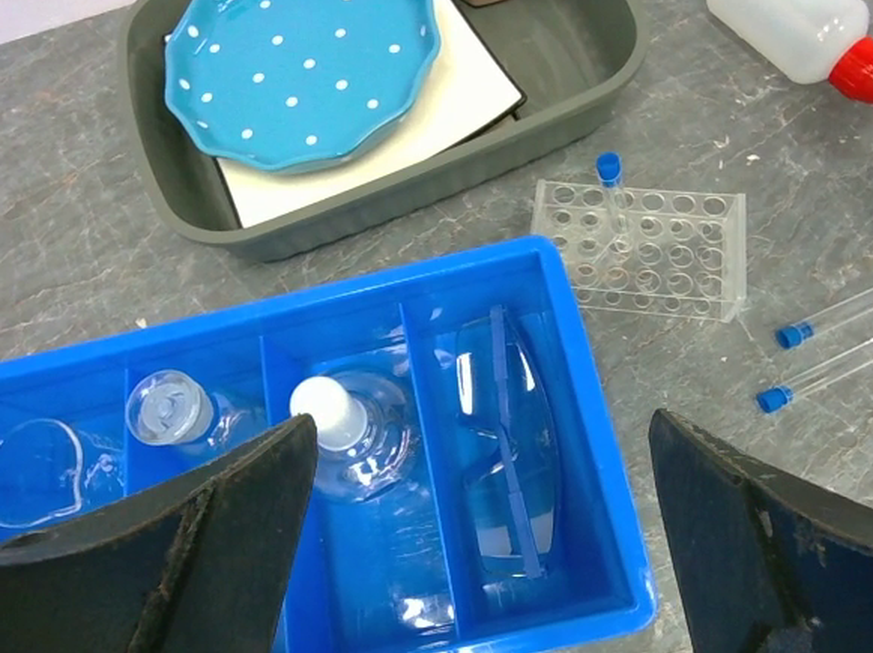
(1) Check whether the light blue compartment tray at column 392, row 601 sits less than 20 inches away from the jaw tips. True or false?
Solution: true
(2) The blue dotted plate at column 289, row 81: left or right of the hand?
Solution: I'd say left.
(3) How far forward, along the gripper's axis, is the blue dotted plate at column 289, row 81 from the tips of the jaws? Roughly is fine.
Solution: 13 inches along the approach axis.
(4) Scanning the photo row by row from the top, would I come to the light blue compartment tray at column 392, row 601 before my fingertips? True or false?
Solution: False.
